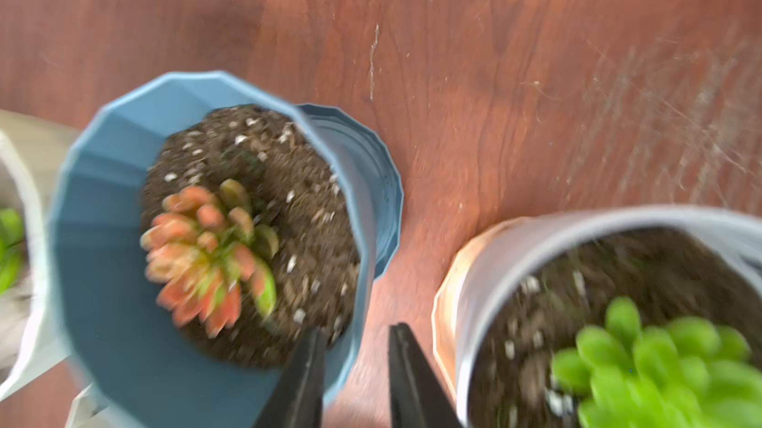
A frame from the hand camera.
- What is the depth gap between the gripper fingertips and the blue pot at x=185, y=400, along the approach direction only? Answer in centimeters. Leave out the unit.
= 1.5
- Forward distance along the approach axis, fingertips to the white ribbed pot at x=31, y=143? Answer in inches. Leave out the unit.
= 2.6
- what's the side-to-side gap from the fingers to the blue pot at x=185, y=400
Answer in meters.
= 0.076 left
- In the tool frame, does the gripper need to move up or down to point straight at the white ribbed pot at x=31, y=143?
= up
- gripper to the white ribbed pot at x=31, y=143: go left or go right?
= left
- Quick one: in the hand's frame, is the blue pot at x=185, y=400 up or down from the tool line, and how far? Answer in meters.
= 0.057 down
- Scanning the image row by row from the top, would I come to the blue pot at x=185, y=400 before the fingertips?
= no
